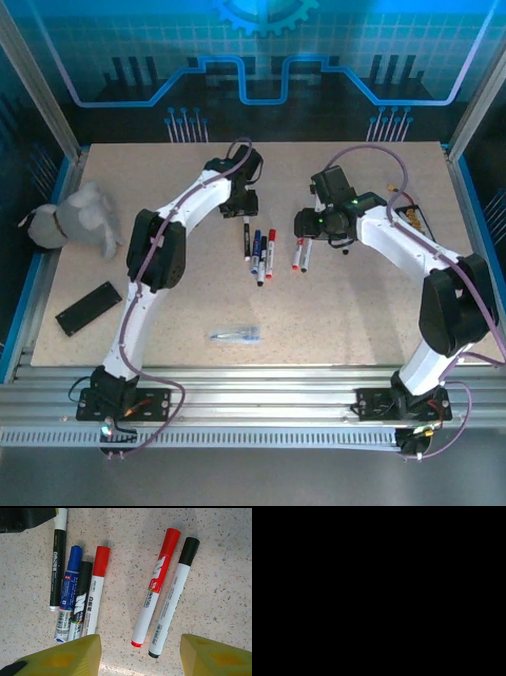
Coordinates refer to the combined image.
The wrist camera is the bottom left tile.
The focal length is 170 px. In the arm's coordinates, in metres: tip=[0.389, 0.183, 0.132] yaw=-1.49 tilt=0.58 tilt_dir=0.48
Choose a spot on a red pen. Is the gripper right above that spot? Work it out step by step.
Red pen: at (157, 586)
Spot straight below the gripper: (162, 615)
Offset right in the image ~ -0.005 m
Offset up in the image ~ 0.034 m
Image right, in the arm's axes = (cos(yaw), sin(yaw)) = (cos(-1.49), sin(-1.49)) = (0.081, -0.997)
Image up, in the arm's axes = (-sin(yaw), cos(yaw)) = (0.997, 0.081)
Move = offset right * image right + offset up * image up = -0.005 * (0.081, -0.997) + 0.034 * (0.997, 0.081) = (0.033, 0.008) m
Goal = tip + move = (0.389, 0.183) + (0.033, 0.008) = (0.422, 0.191) m
Distance to move = sqrt(0.033**2 + 0.008**2) = 0.034 m
Lined up (within 0.02 m)? 0.034 >= 0.02, so no
